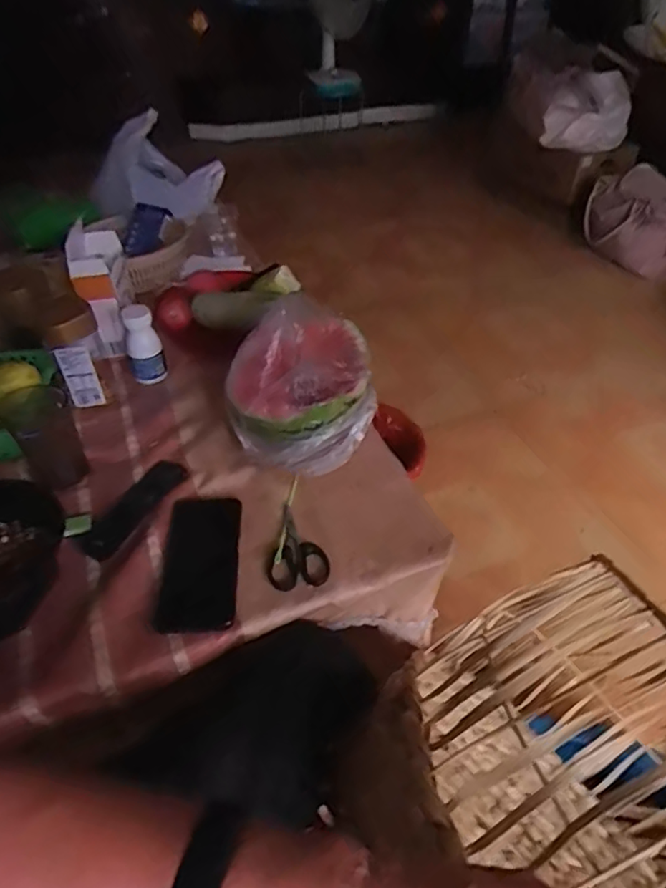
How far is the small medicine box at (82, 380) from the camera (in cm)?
76.8
